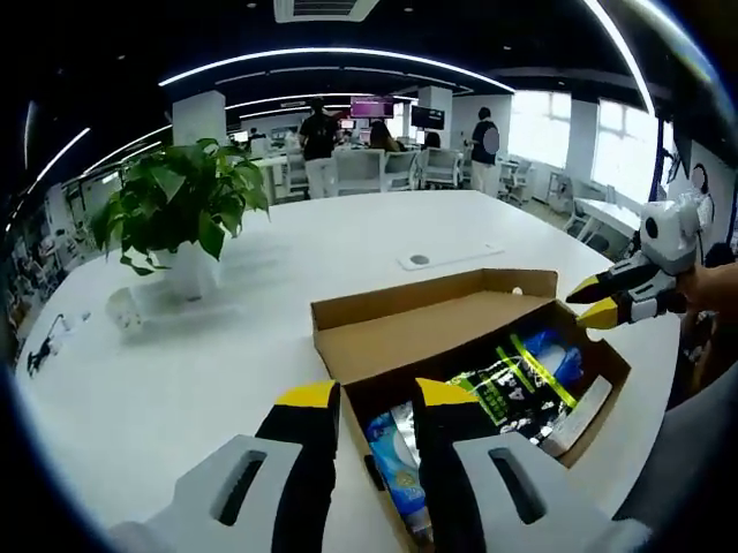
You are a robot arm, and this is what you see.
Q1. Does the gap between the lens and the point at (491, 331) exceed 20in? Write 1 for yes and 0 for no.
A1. 0

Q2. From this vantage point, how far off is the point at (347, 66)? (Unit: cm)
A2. around 374.9cm

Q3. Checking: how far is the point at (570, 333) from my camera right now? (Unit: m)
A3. around 0.238m

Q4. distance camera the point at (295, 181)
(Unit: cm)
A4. around 273.8cm

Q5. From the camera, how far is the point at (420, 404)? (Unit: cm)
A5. around 8.7cm

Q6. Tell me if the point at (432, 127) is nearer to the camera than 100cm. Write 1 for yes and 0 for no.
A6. 0

